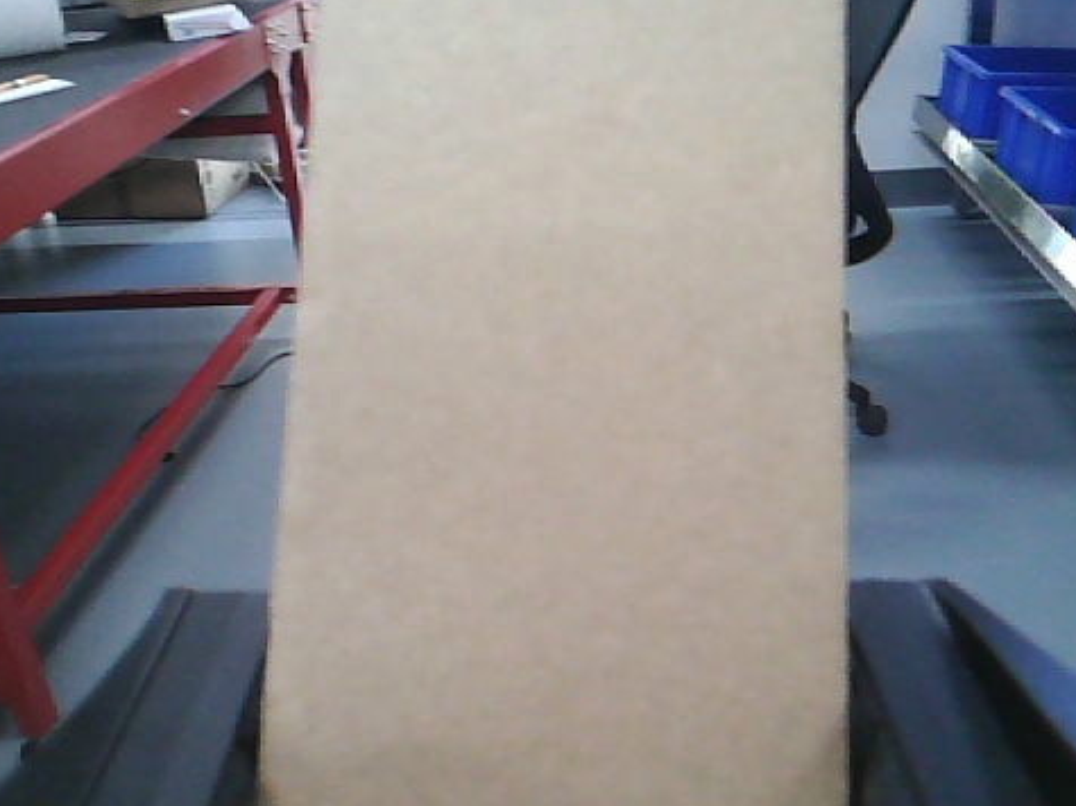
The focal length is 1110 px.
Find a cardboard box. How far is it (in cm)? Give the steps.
Pixel: (567, 367)
Endpoints: (291, 389), (843, 389)
Size in the image = 843 - 291 = 552 px
Physical size: about 4.4 cm
Depth = focal length * physical size / size in the image = 1110 * 4.4 / 552 = 8.8 cm
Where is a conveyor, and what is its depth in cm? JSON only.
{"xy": [26, 127], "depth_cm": 161.6}
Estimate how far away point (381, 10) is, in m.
0.095
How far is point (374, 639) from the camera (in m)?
0.086
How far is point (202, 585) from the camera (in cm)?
187.7
